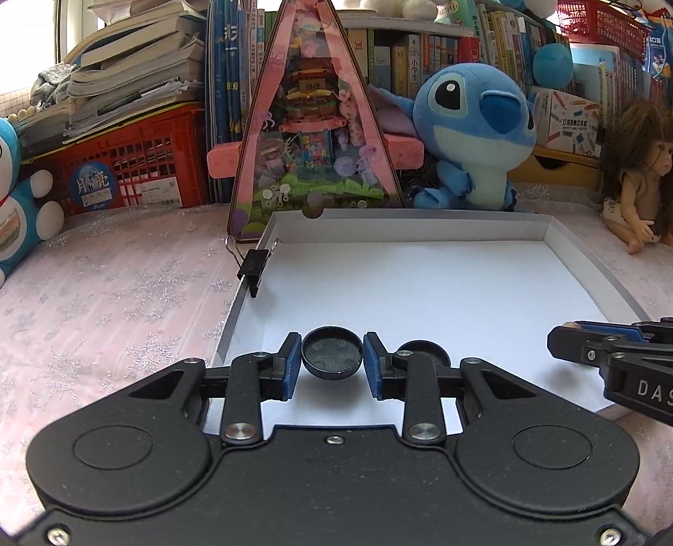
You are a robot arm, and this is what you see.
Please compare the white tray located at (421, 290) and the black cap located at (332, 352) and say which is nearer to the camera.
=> The black cap is closer to the camera.
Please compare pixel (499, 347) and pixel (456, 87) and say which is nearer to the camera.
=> Pixel (499, 347) is closer to the camera.
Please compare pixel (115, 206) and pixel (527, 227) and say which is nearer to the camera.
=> Pixel (527, 227) is closer to the camera.
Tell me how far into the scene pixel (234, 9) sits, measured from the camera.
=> Close to 10.3 inches.
